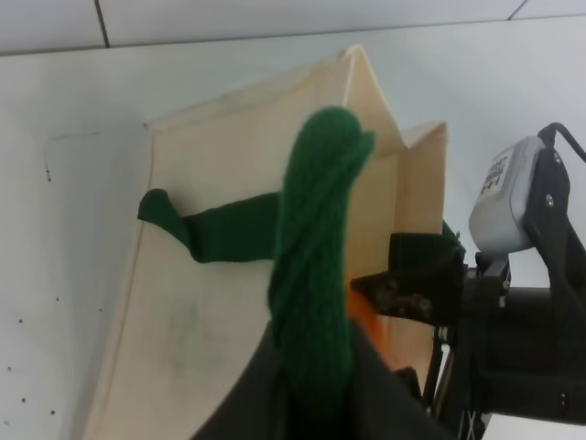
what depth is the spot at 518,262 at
52.8 cm
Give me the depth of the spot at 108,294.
44.4 cm
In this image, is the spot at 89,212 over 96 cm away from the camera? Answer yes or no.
no
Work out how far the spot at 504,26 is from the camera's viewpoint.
57.0 cm
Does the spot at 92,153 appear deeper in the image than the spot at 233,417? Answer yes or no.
yes
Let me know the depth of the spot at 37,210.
44.5 cm
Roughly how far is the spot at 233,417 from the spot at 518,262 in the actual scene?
49.5 cm
